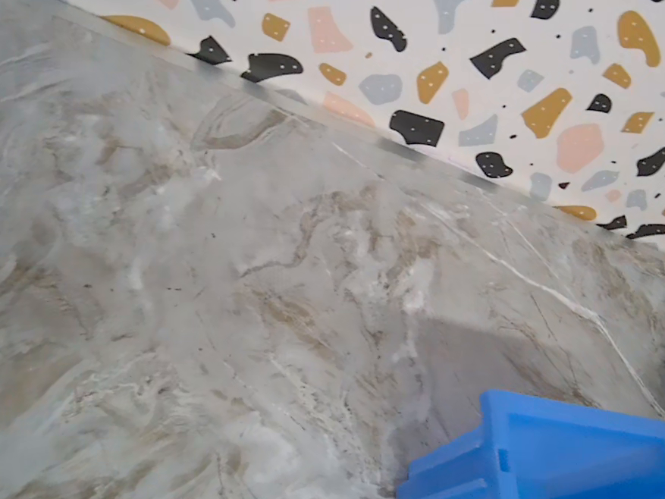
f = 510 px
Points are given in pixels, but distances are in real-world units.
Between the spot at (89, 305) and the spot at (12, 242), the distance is 5 centimetres.
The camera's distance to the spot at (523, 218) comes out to 54 centimetres.
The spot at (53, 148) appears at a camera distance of 37 centimetres.
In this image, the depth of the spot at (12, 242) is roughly 32 centimetres.
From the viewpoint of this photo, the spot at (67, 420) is 28 centimetres away.
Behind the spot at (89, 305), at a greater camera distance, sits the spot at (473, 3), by 12 centimetres.
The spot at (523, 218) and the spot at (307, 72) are 26 centimetres apart.
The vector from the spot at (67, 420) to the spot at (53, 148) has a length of 17 centimetres.
